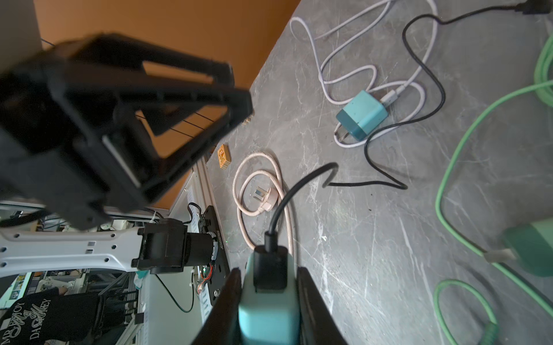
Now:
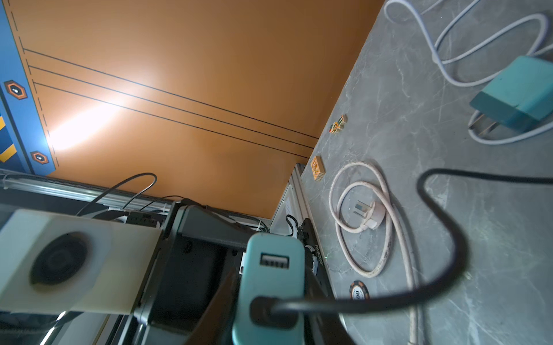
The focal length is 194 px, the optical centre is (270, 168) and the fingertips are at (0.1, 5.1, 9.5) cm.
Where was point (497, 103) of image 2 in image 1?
[349, 119]
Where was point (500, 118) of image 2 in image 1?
[350, 130]
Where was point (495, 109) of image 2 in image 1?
[348, 123]
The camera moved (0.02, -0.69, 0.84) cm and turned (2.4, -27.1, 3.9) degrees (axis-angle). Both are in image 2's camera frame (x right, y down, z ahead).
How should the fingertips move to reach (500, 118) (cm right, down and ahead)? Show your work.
In image 1: (350, 130)
Lens distortion: small
With the camera's turn undone = (350, 130) rotated by (-2.4, 27.1, -3.9) degrees = (491, 113)
Disparity in x = 491 - 500 = -9 px, too small to triangulate
Depth by eye ≈ 16.2 cm
Right of the camera ≈ 19.3 cm
Down from the camera ≈ -3.9 cm
Offset = (right, down, depth) - fingertips = (19.3, -3.9, 16.2) - (0.1, 5.1, 9.5) = (19.2, -9.0, 6.7) cm
Between the fingers? no
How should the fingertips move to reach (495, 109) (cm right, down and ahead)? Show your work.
In image 1: (348, 123)
Lens distortion: small
With the camera's turn undone = (348, 123) rotated by (-2.4, 27.1, -3.9) degrees = (486, 104)
Disparity in x = 486 - 495 = -9 px, too small to triangulate
Depth by eye ≈ 16.6 cm
Right of the camera ≈ 19.3 cm
Down from the camera ≈ -4.7 cm
Offset = (right, down, depth) - fingertips = (19.3, -4.7, 16.6) - (0.1, 5.1, 9.5) = (19.2, -9.8, 7.1) cm
Between the fingers? no
